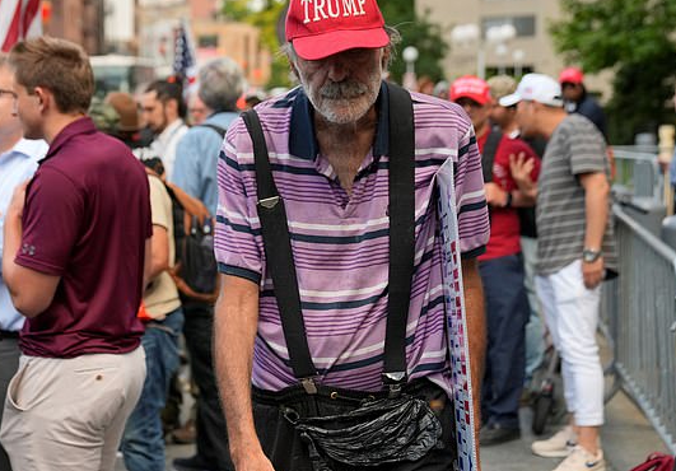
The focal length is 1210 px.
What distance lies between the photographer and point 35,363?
4034 millimetres

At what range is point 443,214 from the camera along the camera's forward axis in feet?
9.80

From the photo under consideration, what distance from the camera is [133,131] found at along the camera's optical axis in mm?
6806

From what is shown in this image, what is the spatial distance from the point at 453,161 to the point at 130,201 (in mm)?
1512

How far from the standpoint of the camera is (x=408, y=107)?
120 inches

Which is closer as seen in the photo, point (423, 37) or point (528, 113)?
point (528, 113)

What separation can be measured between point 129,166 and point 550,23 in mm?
37415

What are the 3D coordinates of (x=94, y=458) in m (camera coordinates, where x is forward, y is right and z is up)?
(4.11, -0.83, -0.76)

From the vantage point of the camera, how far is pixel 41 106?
4.14 m

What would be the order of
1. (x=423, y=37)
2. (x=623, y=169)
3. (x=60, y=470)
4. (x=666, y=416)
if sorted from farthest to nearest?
(x=423, y=37) → (x=623, y=169) → (x=666, y=416) → (x=60, y=470)

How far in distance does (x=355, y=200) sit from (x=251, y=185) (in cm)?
26

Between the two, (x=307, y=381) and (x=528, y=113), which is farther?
(x=528, y=113)

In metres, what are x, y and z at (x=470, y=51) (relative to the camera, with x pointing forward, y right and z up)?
(75.30, 8.26, 11.48)

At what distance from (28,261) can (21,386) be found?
18.1 inches

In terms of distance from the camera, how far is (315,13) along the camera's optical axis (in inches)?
115

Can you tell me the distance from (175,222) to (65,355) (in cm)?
210

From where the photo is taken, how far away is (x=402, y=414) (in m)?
2.99

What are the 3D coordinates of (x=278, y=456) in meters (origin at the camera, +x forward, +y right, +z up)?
(3.03, -0.15, -0.56)

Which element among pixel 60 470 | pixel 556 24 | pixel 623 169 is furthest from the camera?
pixel 556 24

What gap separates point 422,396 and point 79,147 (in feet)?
5.40

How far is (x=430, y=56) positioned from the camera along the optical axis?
65.9 metres

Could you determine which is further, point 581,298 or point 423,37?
point 423,37

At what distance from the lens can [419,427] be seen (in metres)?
3.01
